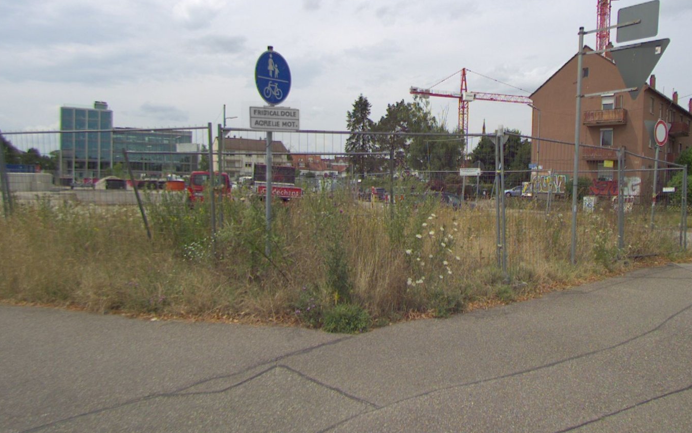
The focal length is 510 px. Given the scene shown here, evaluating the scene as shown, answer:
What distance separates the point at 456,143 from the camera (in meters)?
60.9

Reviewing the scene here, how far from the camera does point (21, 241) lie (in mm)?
6428

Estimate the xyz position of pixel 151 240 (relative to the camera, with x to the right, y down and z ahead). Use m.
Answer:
(-2.40, 0.27, 6.61)

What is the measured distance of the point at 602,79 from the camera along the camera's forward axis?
3972 centimetres

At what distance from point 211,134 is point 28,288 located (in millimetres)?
2544

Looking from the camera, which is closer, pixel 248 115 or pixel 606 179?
pixel 248 115

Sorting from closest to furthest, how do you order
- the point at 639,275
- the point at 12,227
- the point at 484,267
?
1. the point at 484,267
2. the point at 12,227
3. the point at 639,275

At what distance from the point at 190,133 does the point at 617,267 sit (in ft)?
21.5

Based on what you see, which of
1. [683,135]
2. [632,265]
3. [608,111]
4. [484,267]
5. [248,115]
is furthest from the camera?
[683,135]

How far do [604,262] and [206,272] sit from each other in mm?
5938

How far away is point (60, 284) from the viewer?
594 cm

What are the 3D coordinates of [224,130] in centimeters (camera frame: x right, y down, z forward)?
(-145, -101, 627)

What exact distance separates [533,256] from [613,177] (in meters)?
38.0

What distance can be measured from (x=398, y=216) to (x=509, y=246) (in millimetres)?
2263

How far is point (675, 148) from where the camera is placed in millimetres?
46054

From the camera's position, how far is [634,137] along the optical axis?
38.2 m

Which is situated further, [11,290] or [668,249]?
[668,249]

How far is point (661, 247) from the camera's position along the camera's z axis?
928 centimetres

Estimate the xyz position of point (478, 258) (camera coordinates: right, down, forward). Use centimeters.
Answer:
(173, 52, 652)

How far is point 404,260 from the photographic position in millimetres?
5900

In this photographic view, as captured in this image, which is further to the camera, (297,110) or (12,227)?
(12,227)

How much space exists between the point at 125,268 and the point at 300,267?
220 cm

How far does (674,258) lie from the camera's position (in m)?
9.10
